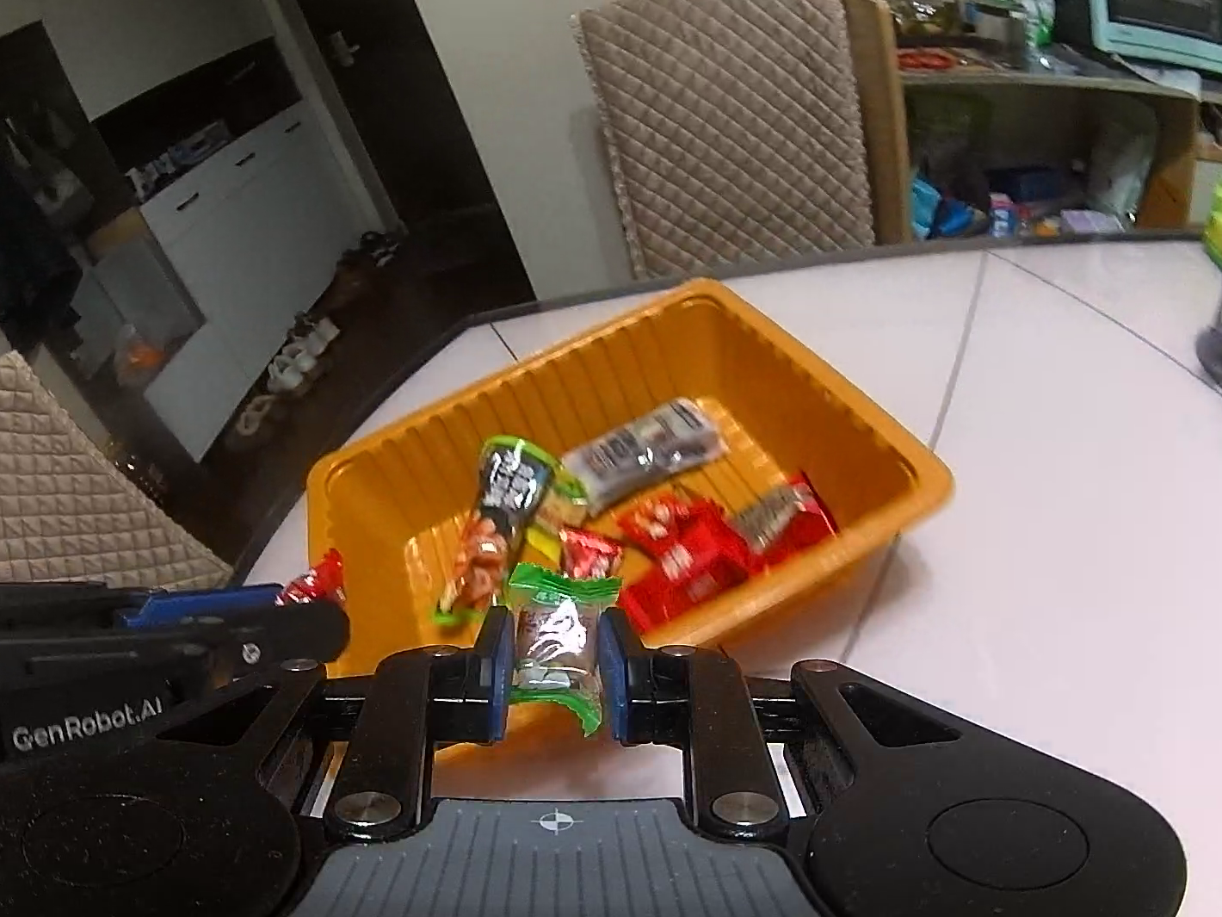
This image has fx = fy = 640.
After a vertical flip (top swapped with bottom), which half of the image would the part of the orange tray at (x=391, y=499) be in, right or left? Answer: Left
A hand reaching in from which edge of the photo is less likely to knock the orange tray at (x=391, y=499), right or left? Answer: Right
